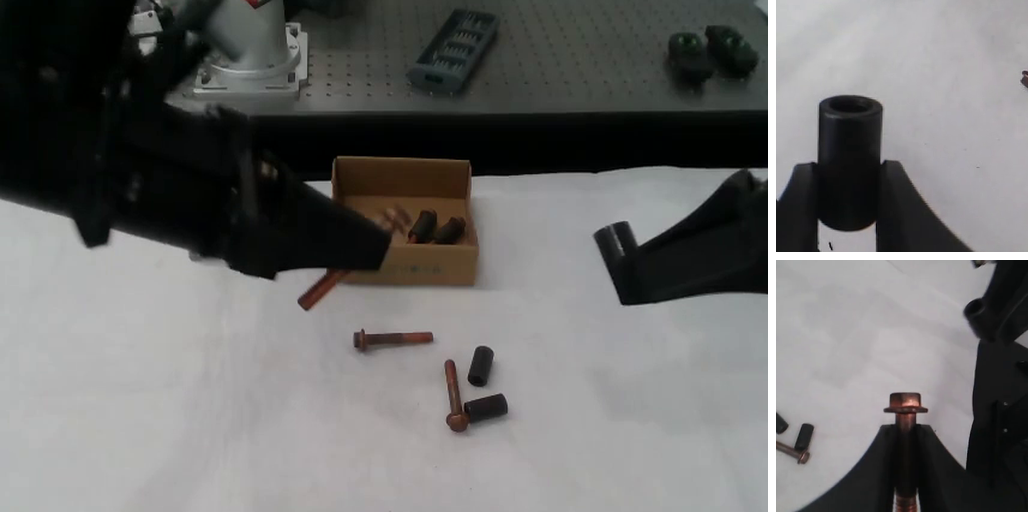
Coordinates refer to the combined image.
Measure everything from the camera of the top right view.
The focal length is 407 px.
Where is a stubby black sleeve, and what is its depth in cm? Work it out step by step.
Pixel: (848, 126)
Opposite edges: (847, 230), (851, 95)
Span in the image = √((851 − 847)² + (230 − 95)²) = 135 px
Physical span ≈ 3.8 cm
Distance = focal length × physical span / span in the image = 407 × 3.8 / 135 = 11.5 cm
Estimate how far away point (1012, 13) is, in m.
0.383
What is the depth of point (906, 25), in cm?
44.2
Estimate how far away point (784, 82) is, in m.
0.514
